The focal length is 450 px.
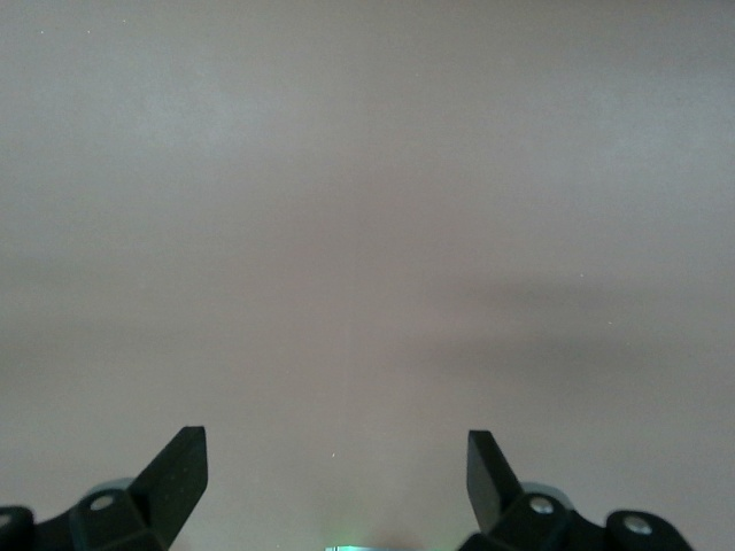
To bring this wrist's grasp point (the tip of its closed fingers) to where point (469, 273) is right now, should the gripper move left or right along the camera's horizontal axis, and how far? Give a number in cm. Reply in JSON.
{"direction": "right", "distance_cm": 13.9}

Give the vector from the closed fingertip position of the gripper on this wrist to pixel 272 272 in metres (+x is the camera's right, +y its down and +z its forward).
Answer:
(-0.116, -0.066, 0.415)

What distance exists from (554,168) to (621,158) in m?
0.084

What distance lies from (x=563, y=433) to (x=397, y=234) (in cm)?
36.8

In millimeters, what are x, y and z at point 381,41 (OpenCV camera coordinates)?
(13, -277, 520)

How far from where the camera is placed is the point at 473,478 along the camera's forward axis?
14.4 cm

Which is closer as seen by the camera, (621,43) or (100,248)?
(621,43)

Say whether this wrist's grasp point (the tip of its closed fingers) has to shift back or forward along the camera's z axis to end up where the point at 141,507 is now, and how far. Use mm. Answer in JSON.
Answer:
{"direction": "back", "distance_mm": 51}

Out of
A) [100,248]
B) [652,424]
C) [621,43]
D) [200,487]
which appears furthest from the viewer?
[652,424]

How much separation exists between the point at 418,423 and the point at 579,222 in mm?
345

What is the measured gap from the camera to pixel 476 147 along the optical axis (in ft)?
1.790

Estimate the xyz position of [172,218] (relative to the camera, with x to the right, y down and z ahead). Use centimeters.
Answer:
(-25.2, -7.5, 56.5)

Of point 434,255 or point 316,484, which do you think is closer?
point 434,255

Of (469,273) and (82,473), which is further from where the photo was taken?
(82,473)

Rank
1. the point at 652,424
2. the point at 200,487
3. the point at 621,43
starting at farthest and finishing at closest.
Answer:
the point at 652,424, the point at 621,43, the point at 200,487

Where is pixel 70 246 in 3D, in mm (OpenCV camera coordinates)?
(-390, -40, 573)

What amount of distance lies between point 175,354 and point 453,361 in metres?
0.378

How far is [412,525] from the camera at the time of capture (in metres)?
0.659

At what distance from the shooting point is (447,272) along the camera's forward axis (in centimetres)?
57.8

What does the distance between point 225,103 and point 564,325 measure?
20.36 inches

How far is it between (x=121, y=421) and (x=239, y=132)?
43.7 cm

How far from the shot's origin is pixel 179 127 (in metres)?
0.542

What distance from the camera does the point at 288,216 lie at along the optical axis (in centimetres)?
56.4

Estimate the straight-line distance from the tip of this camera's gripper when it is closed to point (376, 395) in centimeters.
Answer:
46.3

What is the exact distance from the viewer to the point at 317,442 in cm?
63.1

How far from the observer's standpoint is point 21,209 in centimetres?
56.3

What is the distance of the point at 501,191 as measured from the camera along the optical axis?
0.556m
